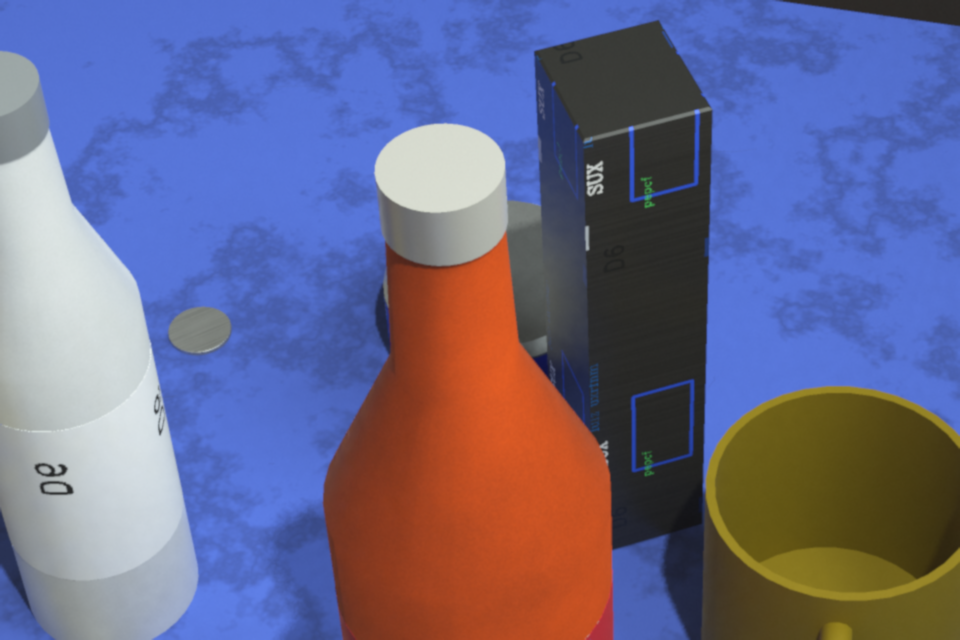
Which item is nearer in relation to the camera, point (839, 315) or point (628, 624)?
point (628, 624)

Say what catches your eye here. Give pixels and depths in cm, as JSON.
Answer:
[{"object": "box", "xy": [629, 264], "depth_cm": 76.6}, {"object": "coin", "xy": [199, 331], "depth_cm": 94.7}]

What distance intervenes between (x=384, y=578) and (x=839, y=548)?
276 millimetres

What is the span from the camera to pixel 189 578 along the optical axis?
2.800 ft

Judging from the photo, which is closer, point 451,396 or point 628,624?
point 451,396

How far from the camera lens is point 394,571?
2.041ft

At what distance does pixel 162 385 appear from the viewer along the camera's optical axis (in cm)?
93.1

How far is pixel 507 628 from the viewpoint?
0.630m

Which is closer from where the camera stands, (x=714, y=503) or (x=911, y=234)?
(x=714, y=503)

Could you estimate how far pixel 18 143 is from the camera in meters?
0.700

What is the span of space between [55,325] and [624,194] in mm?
176

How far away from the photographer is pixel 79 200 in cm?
100.5

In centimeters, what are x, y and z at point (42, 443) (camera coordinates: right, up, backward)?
(-13.7, -3.9, -76.7)

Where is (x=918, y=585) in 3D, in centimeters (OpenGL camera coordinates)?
(13.3, -8.0, -74.4)

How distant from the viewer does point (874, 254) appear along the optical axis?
961 millimetres

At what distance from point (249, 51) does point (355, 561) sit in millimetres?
476

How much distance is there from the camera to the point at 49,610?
0.838 metres

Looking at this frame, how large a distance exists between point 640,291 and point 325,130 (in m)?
0.285
